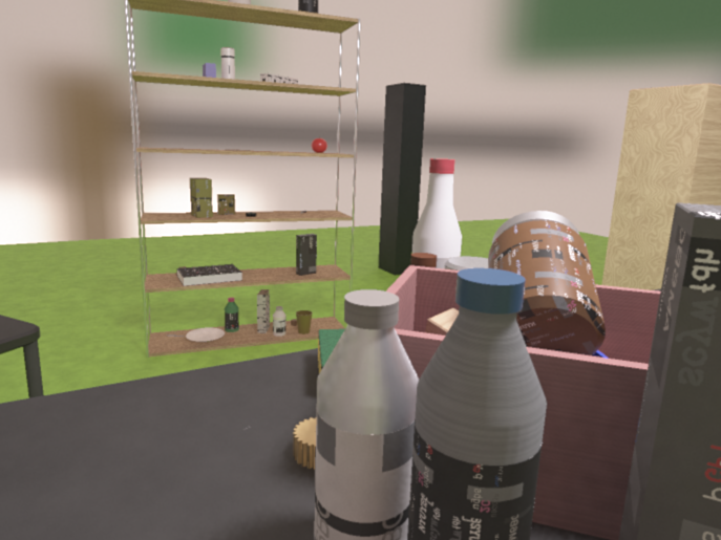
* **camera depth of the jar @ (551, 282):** 34.7cm
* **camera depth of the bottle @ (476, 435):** 21.4cm
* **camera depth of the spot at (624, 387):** 30.4cm
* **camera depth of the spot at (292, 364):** 56.8cm
